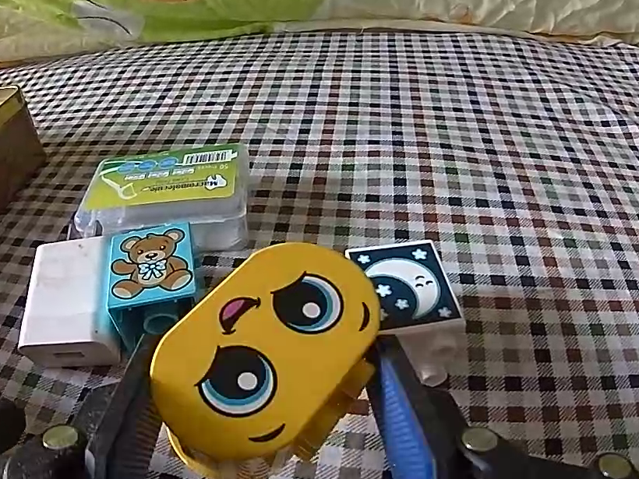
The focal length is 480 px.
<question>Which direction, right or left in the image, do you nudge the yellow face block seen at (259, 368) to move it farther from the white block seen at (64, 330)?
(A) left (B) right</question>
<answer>(B) right</answer>
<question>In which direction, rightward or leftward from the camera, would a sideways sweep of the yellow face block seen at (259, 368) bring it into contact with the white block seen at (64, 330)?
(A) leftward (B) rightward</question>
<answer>(A) leftward</answer>
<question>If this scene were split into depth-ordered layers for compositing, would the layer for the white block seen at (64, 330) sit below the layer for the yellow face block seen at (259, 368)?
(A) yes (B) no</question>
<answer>(A) yes</answer>
